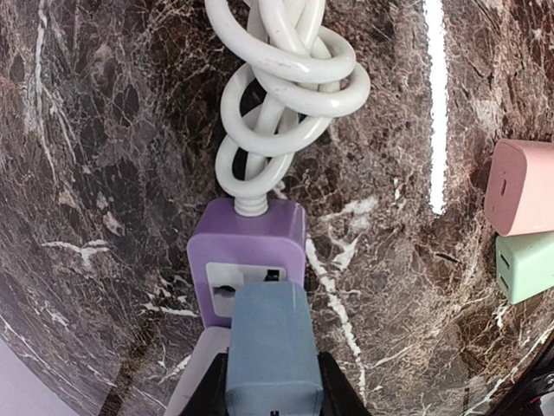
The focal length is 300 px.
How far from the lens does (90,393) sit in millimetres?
315

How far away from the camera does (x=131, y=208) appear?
149mm

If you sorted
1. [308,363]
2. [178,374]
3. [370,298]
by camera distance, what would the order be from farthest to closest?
[178,374] > [370,298] > [308,363]

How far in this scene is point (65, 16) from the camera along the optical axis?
0.100 m

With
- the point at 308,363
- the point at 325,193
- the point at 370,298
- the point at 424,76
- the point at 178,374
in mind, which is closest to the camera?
the point at 308,363

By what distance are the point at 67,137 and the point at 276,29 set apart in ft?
0.421

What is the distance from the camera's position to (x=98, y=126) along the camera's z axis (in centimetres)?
12.8

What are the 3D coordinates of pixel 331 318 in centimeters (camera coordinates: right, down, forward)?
(3.8, 6.7, 17.1)

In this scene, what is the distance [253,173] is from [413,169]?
0.071m

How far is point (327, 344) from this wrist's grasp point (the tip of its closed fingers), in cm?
10.6

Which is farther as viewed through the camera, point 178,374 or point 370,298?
point 178,374

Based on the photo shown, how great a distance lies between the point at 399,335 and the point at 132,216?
184 millimetres

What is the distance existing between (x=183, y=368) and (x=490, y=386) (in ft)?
1.021

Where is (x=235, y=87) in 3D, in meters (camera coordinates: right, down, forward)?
(-0.012, -0.042, 0.097)

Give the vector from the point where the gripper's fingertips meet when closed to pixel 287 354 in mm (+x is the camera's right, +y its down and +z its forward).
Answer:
(2, -14, -18)

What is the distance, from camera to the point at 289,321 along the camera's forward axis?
8.6 centimetres

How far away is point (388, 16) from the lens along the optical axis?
3.65 inches

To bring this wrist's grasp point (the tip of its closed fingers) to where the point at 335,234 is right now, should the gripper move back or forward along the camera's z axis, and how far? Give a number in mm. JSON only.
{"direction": "forward", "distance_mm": 50}

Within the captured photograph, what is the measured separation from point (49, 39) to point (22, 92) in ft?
0.126

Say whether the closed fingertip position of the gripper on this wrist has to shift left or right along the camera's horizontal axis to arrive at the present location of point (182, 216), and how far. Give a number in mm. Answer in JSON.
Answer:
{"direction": "left", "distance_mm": 47}

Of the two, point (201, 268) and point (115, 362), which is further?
point (115, 362)

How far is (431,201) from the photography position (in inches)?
5.04

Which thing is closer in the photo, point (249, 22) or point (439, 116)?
point (249, 22)

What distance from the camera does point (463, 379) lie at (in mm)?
203

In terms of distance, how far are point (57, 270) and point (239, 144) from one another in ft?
0.628

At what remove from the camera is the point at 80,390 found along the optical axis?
320mm

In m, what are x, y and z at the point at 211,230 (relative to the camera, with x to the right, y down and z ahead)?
(-0.023, 0.008, 0.115)
